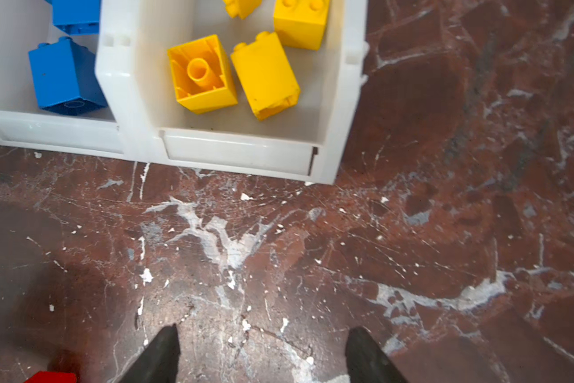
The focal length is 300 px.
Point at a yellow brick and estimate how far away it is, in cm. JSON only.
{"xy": [271, 87], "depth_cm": 18.7}
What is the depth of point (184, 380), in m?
0.224
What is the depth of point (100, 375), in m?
0.232
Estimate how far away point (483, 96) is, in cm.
20.6
